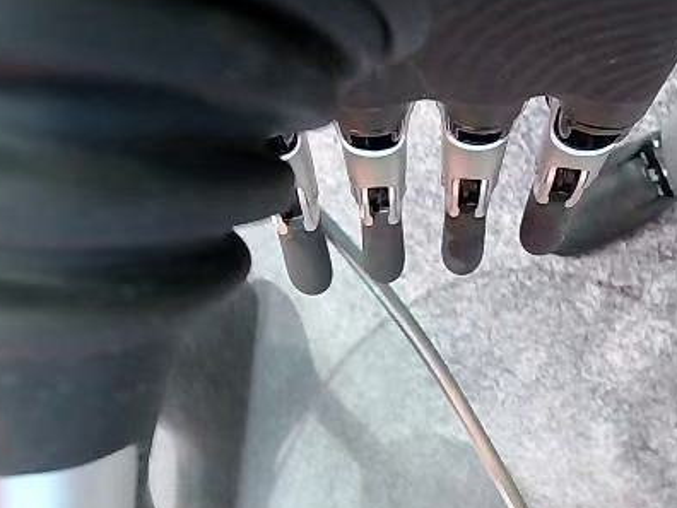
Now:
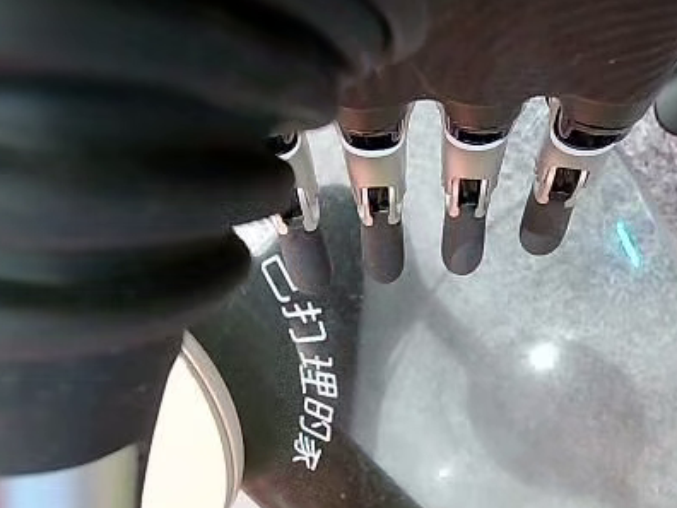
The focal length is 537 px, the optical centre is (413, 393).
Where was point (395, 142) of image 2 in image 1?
on the gripper
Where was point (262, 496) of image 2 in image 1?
out of view
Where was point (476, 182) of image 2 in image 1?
on the gripper
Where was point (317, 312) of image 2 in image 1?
hidden
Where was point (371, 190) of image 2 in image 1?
on the gripper
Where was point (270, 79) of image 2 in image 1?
on the gripper
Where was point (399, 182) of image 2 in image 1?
on the gripper
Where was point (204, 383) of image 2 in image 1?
out of view
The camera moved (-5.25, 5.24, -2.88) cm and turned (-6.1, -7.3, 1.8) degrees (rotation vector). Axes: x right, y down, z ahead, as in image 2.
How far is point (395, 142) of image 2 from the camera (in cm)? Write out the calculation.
Match in image 1: it moves with the camera, so can't triangulate
Depth by eye: about 12.6 cm
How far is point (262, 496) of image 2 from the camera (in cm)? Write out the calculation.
Match in image 1: out of view, so can't triangulate
Depth by eye: about 37.7 cm
